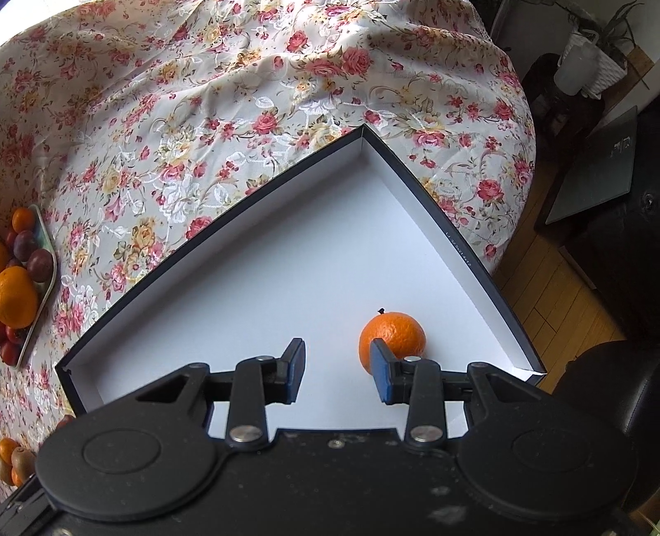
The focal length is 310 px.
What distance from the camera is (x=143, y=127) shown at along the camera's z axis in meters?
0.244

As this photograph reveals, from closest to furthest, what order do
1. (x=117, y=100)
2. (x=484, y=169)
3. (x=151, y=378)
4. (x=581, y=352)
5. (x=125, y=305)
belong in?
(x=125, y=305) < (x=151, y=378) < (x=484, y=169) < (x=117, y=100) < (x=581, y=352)

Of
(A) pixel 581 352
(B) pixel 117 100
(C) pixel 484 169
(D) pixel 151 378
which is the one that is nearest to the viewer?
(D) pixel 151 378

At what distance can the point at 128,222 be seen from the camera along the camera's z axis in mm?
232

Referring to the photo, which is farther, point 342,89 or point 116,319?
point 342,89

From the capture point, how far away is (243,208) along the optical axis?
192mm

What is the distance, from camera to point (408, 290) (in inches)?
8.50

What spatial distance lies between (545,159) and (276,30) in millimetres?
759

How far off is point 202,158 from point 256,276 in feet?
0.390

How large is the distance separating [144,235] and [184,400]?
220mm

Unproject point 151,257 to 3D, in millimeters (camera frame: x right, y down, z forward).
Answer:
(-158, -11, 225)

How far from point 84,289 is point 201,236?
0.551ft

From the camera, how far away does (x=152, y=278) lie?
0.187 metres

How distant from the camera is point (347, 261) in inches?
8.65

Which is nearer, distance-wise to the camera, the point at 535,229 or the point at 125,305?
the point at 125,305

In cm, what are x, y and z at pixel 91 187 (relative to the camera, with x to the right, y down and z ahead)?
(-27.1, -9.1, 24.7)

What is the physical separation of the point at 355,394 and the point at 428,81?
259 mm

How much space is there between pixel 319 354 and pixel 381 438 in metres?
0.157

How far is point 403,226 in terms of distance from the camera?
223 millimetres

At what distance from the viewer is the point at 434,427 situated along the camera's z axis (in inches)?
2.26

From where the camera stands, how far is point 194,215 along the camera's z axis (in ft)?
0.753

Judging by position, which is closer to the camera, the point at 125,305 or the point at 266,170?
the point at 125,305

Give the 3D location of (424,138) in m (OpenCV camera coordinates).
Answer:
(0.073, -0.112, 0.237)
